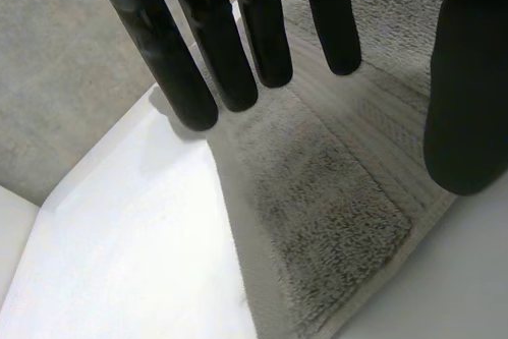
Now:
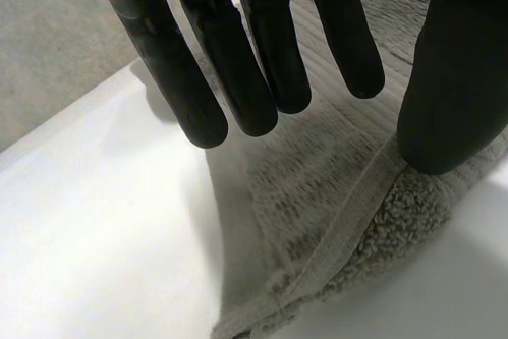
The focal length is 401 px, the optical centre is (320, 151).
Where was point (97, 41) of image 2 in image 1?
[121, 69]
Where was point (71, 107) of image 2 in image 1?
[110, 132]
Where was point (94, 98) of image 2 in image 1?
[128, 121]
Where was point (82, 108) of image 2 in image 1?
[120, 132]
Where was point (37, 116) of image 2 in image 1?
[83, 145]
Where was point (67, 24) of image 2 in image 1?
[93, 59]
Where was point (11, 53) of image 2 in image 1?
[52, 94]
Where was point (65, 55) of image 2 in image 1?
[97, 87]
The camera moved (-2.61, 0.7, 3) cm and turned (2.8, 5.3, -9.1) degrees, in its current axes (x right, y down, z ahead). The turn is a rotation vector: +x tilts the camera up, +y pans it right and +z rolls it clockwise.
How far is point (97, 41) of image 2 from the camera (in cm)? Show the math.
Match in image 1: (121, 69)
Lens distortion: small
With the camera's turn undone = (121, 69) rotated by (-2.8, -5.3, 9.1) degrees = (90, 51)
Parallax in y = 51 - 41 = 10 px
Pixels from centre = 51 - 151 = -100 px
Depth = (focal length · move down - pixels from centre · move ahead) / parallax = (401 · 0.7 - (-100) · 3) / 10 = (280.7 - (-300)) / 10 = 580.7 / 10 = 58.1 cm
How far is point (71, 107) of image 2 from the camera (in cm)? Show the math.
Match in image 1: (110, 132)
Lens distortion: small
With the camera's turn undone = (110, 132) rotated by (-2.8, -5.3, 9.1) degrees = (66, 113)
Parallax in y = 113 - 107 = 6 px, too small to triangulate
Estimated depth ≈ 56.3 cm
